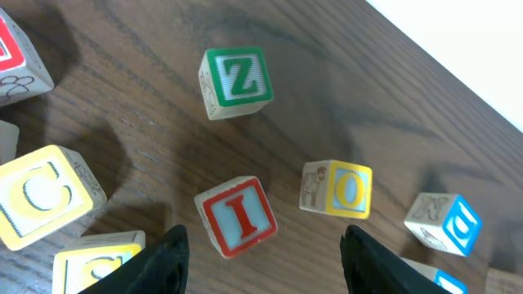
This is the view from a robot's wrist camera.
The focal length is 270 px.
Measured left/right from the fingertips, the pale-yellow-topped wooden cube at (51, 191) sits 8 cm to the left.
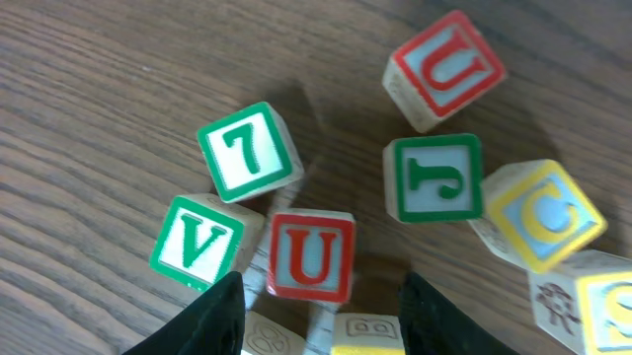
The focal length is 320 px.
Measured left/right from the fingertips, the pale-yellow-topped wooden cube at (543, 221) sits 8 cm to the right.
